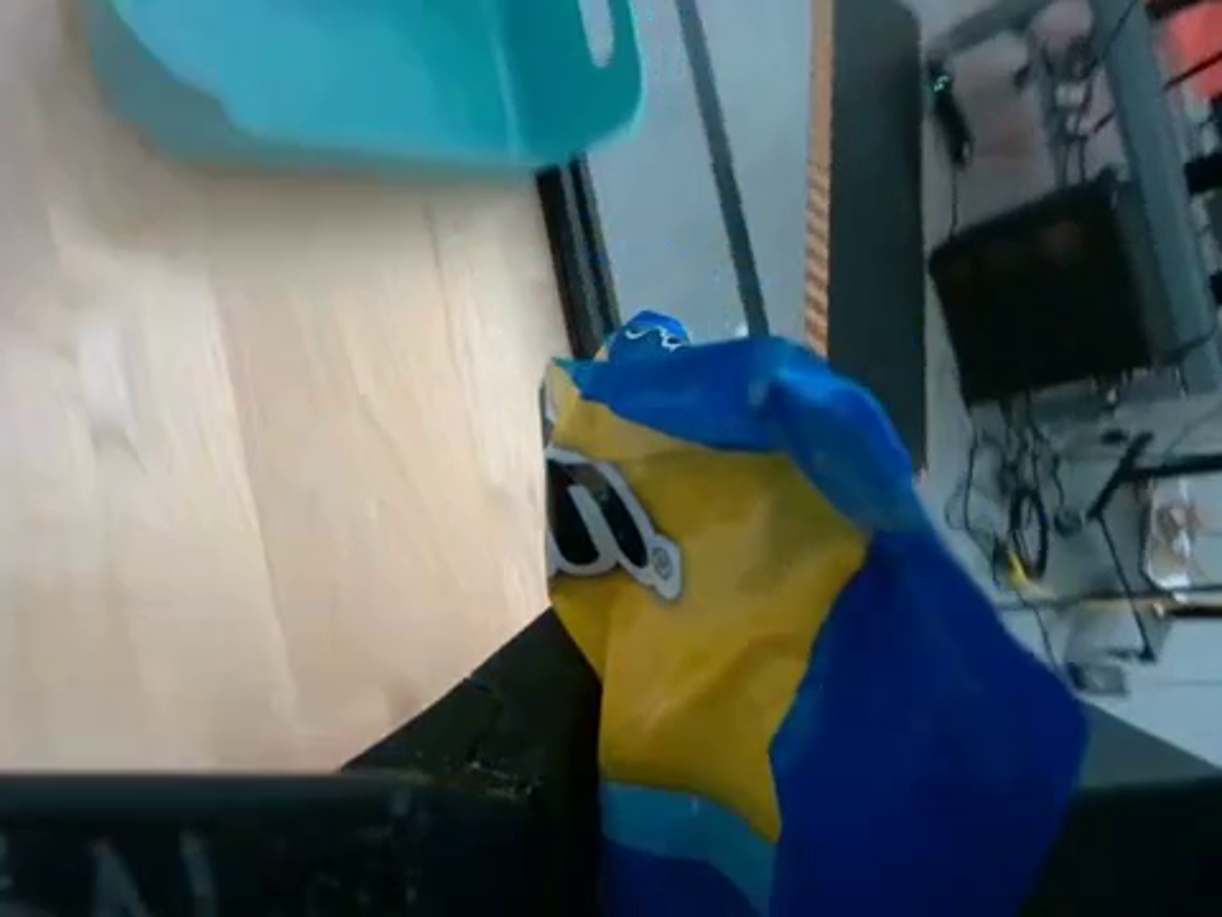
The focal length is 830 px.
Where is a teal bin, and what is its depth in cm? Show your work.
Position in the image: (296, 85)
Edge pixels: (103, 86), (642, 86)
Size in pixels = 642 - 103 = 539 px
Real size ~ 19.6 cm
Distance = focal length * real size / size in pixels = 830 * 19.6 / 539 = 30.2 cm
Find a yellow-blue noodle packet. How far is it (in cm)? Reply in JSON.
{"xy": [843, 734], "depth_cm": 6.3}
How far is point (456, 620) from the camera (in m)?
0.34
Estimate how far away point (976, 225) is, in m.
2.18
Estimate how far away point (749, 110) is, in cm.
182.7
